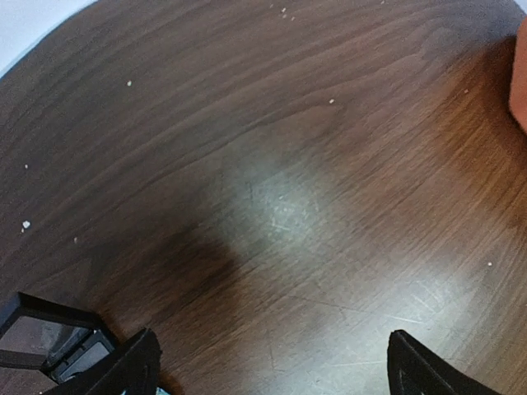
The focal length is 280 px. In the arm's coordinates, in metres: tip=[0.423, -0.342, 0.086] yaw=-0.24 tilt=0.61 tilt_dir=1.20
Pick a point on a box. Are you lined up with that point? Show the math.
Box: pixel (49, 346)
Spot straight below the gripper: (262, 310)
Offset right in the image ≈ -0.163 m
Offset up in the image ≈ -0.044 m
Image right, in the arm's axes = (cos(yaw), sin(yaw)) = (cos(-0.24), sin(-0.24)) = (0.971, -0.238)
Image up, in the arm's axes = (-sin(yaw), cos(yaw)) = (0.238, 0.971)
Move = offset right × image right + offset up × image up = -0.163 × (0.971, -0.238) + (-0.044) × (0.238, 0.971) = (-0.169, -0.004) m
New position = tip + move = (0.423, -0.342) + (-0.169, -0.004) = (0.254, -0.346) m
Length of the move = √((-0.169)² + (-0.004)²) = 0.169 m
Lined up (within 0.02 m)? 0.169 ≥ 0.02, so no
